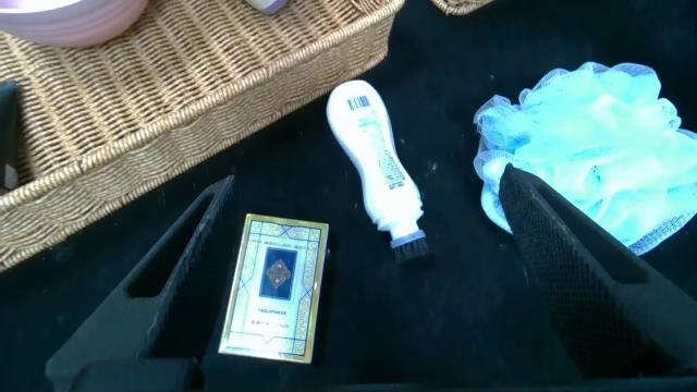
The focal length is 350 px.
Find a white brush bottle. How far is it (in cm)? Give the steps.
Pixel: (356, 112)
Edges: (344, 83), (414, 257)
Apparent size = √((414 - 344)² + (257 - 83)²) = 188 px
Real size ≈ 14.7 cm
Distance from the camera = focal length · real size / apparent size = 350 · 14.7 / 188 = 27.4 cm
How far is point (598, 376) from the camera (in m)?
0.077
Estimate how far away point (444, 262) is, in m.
0.279
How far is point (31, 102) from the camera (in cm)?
27.7
